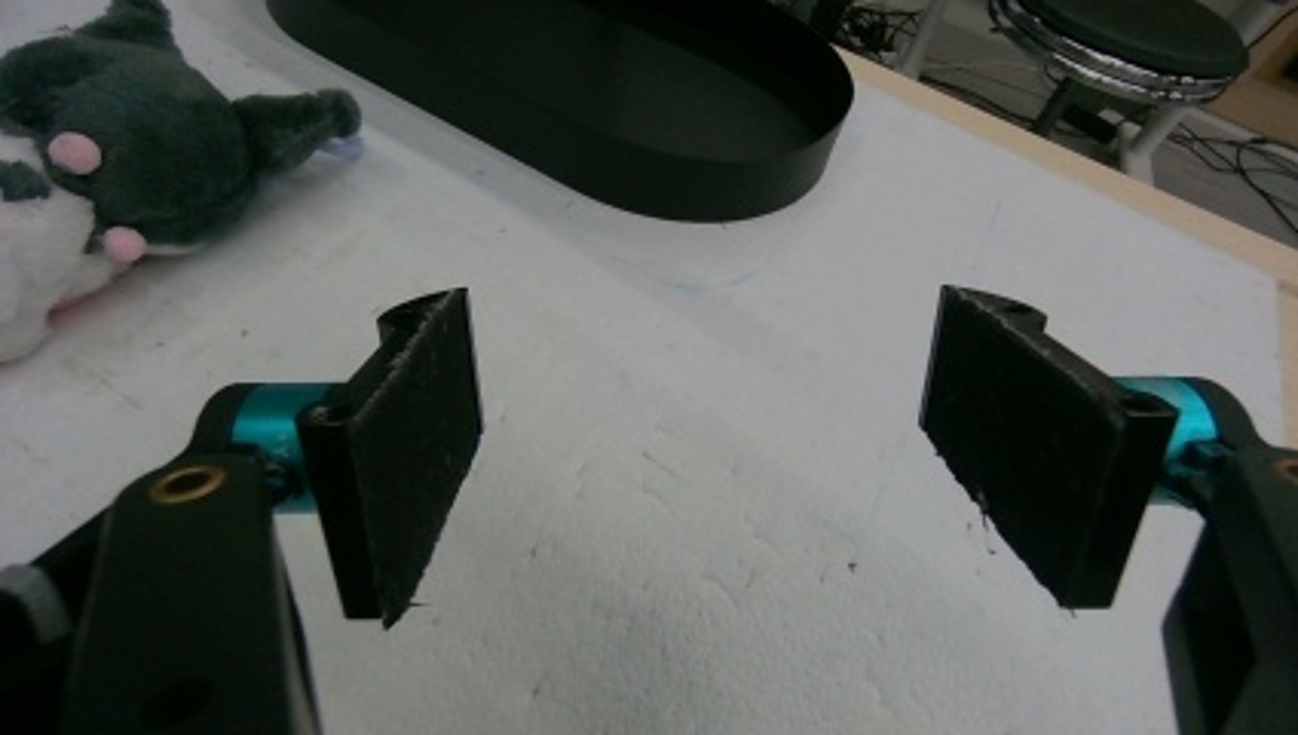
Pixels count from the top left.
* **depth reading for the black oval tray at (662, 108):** 310 mm.
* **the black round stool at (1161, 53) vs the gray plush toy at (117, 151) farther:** The black round stool.
